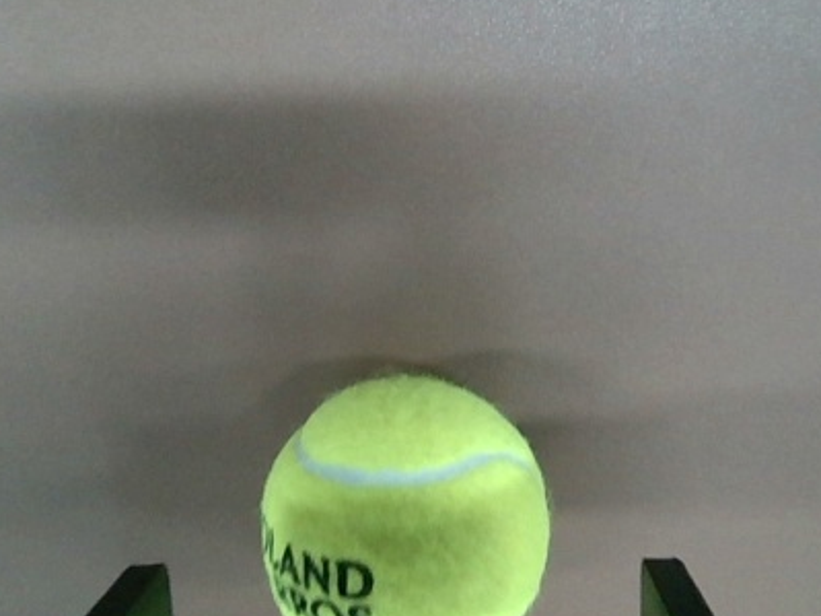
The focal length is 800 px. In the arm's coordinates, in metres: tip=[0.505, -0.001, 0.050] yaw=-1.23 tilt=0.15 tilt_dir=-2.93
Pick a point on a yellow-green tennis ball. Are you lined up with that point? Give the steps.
Yellow-green tennis ball: pixel (406, 518)
Where the gripper would land: (407, 575)
Gap right in the image ~ 0.001 m
Gap up in the image ~ 0.010 m
Image right, in the arm's axes = (cos(yaw), sin(yaw)) = (cos(-1.23), sin(-1.23)) = (0.334, -0.942)
Image up, in the arm's axes = (-sin(yaw), cos(yaw)) = (0.942, 0.334)
Move = gap right * image right + gap up * image up = 0.001 * (0.334, -0.942) + 0.010 * (0.942, 0.334) = (0.010, 0.002) m
New position = tip + move = (0.505, -0.001) + (0.010, 0.002) = (0.515, 0.001) m
Distance to move = sqrt(0.010**2 + 0.002**2) = 0.010 m
Lined up (within 0.02 m)? 0.010 < 0.02, so yes
